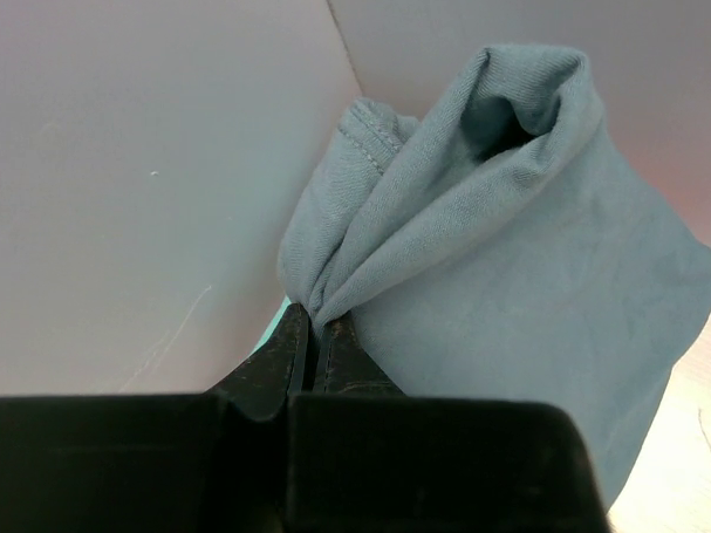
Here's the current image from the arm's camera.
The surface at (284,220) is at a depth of 0.407 metres.
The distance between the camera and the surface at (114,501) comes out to 0.030 metres.
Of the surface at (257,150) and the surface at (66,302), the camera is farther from the surface at (257,150).
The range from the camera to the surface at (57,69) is 0.199 metres.
